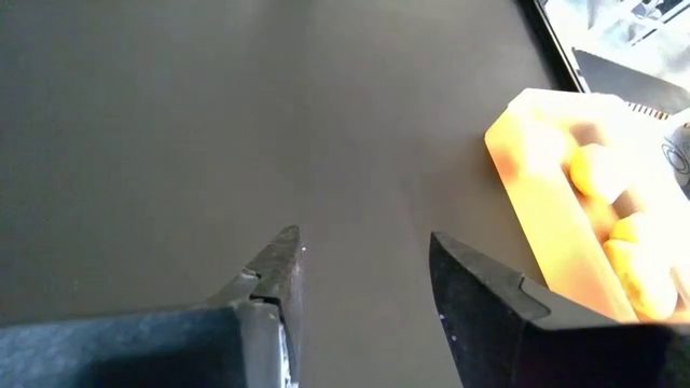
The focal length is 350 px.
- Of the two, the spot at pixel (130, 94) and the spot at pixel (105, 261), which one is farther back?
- the spot at pixel (130, 94)
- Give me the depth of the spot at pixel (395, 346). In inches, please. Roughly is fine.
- 10 in
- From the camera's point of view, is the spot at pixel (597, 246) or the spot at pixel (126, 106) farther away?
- the spot at pixel (597, 246)
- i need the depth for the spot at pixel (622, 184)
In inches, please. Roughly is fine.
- 17 in
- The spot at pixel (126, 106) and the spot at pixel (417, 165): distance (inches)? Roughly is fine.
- 10 in
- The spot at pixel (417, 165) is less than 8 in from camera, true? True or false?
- false
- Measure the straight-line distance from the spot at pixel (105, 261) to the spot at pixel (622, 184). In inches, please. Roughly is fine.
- 21 in
